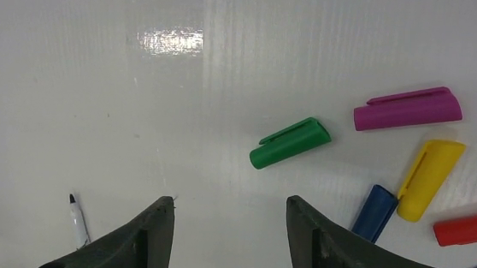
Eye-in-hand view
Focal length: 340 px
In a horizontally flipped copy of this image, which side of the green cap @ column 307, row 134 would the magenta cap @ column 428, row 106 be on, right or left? left
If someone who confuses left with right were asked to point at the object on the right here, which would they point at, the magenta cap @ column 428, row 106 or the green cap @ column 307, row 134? the green cap
